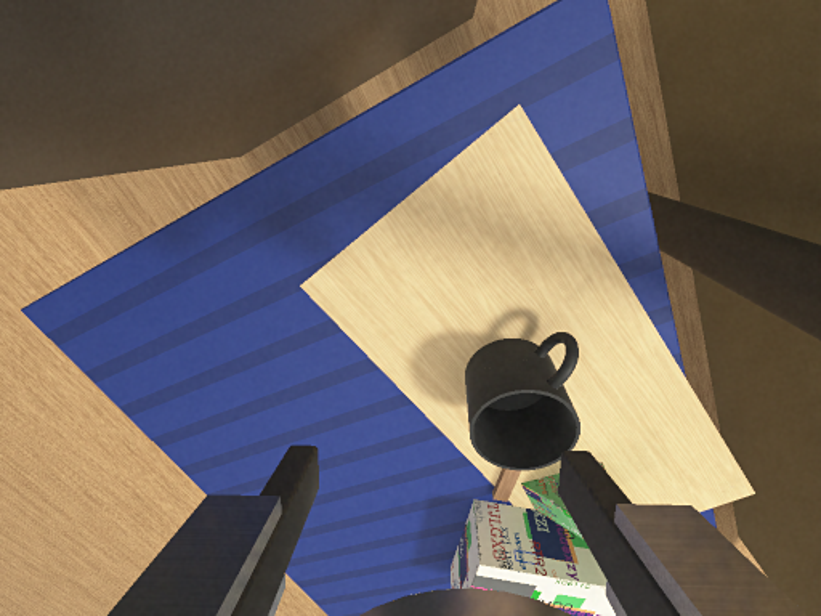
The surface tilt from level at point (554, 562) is 90 deg.
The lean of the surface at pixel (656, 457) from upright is 90 deg.
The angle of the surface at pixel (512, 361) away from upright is 0 deg.
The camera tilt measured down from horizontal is 63 deg.
